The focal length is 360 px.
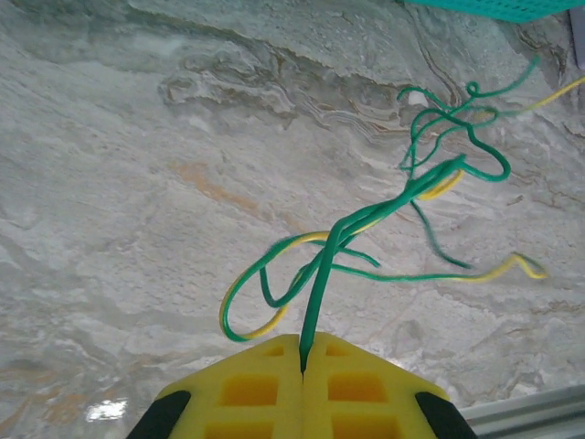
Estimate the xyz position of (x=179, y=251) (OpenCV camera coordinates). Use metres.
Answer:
(-0.086, 0.023, 0.262)

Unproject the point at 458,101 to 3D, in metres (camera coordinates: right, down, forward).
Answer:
(0.157, -0.116, 0.347)

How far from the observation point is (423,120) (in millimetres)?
333

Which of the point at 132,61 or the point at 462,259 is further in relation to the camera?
the point at 462,259

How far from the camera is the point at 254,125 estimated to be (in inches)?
11.18

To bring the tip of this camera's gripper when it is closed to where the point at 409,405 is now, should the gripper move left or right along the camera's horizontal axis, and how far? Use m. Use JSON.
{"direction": "right", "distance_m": 0.017}

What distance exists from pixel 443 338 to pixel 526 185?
0.183 meters

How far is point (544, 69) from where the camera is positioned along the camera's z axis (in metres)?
0.385

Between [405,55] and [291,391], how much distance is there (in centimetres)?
34.0

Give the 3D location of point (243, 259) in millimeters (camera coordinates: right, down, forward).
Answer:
(-41, 30, 276)

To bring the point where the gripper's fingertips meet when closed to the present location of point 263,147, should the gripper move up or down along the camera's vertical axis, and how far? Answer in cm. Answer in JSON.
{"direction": "up", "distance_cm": 9.3}

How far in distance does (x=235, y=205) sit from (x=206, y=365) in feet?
0.396

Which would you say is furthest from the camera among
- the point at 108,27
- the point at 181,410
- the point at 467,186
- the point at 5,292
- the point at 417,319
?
the point at 467,186

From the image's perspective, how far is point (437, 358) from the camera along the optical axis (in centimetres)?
32.5

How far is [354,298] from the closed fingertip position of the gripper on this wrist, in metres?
0.217

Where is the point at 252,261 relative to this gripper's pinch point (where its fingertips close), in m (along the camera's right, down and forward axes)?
(-0.035, -0.003, 0.185)

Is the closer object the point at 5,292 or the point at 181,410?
the point at 181,410

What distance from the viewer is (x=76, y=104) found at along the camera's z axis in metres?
0.246

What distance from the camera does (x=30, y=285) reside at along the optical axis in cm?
23.3

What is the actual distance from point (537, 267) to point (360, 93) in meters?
0.256

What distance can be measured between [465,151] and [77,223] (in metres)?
0.338

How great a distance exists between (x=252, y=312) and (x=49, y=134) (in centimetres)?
18.9

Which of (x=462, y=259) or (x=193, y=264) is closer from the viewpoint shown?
(x=193, y=264)

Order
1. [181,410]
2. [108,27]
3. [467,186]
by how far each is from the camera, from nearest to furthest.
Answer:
[181,410], [108,27], [467,186]

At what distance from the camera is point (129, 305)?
250mm

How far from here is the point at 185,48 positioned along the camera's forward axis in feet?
0.887

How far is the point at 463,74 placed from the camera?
1.152 feet
